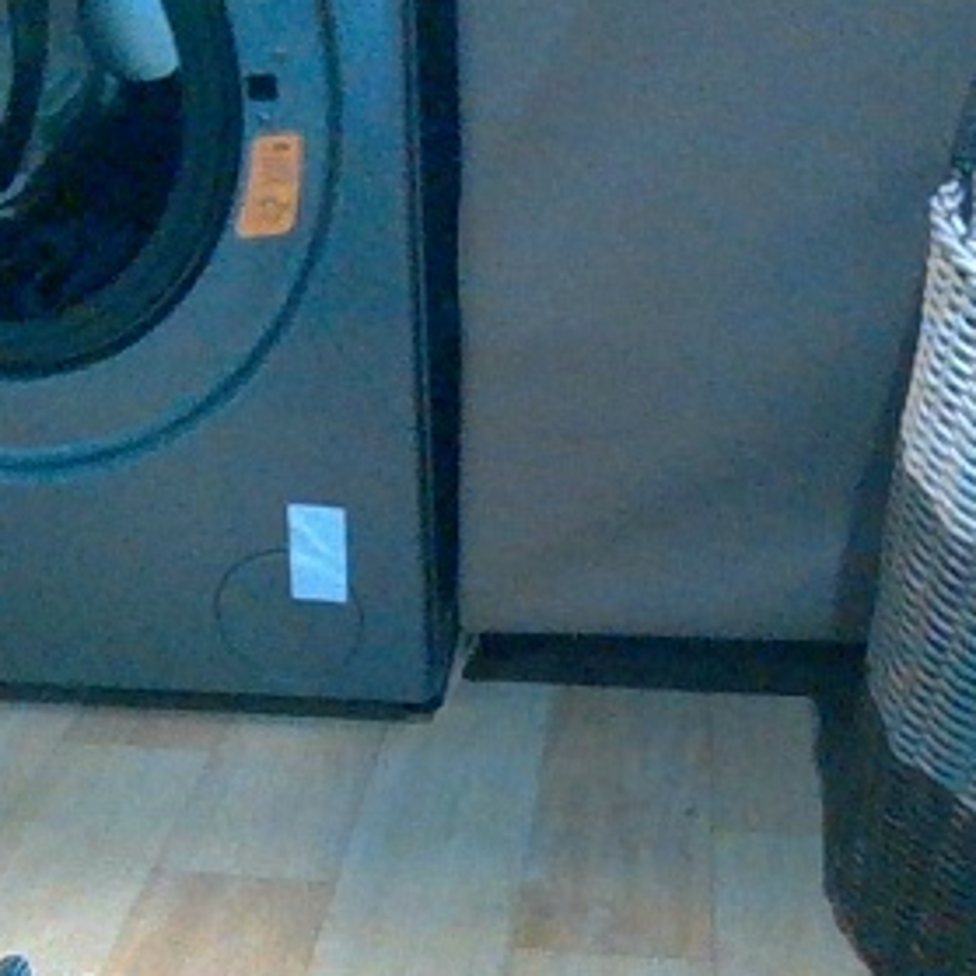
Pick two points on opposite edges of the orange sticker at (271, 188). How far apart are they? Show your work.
True size ~ 6.2 cm
Edges: (267, 234), (277, 133)
Apparent size = sqrt((277 - 267)**2 + (234 - 133)**2) = 101 px
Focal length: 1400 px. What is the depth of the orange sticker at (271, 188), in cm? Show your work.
Distance = focal length * true size / apparent size = 1400 * 6.2 / 101 = 85.9 cm
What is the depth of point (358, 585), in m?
1.034
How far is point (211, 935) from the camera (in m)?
0.889
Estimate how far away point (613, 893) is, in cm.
91.7
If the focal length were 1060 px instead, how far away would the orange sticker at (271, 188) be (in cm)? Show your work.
Distance = focal length * true size / apparent size = 1060 * 6.2 / 101 = 65.1 cm
